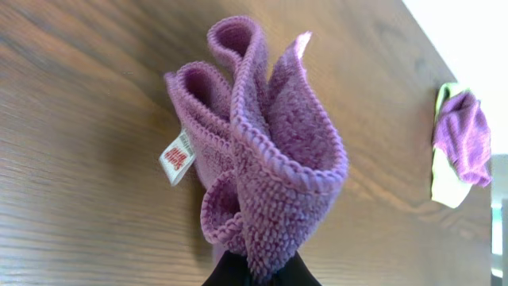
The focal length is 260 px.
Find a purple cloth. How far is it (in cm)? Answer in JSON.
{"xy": [463, 131], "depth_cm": 46.4}
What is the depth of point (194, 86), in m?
0.151
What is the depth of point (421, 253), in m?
0.425
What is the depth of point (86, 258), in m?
0.150
